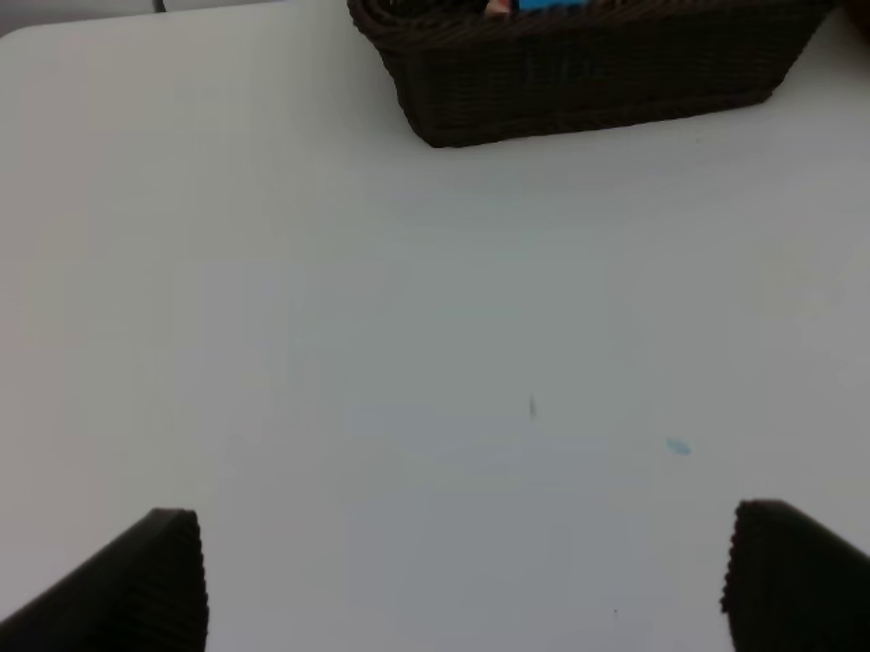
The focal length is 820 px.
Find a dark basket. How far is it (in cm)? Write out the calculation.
Pixel: (586, 74)
Opposite edges: (389, 74), (786, 74)
Apparent size = 786 − 389 = 397 px
Physical size ≈ 22.9 cm
Distance from the camera = focal length × physical size / apparent size = 820 × 22.9 / 397 = 47.3 cm
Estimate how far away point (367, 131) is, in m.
0.516
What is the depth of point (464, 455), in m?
0.370
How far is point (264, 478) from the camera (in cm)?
37.0
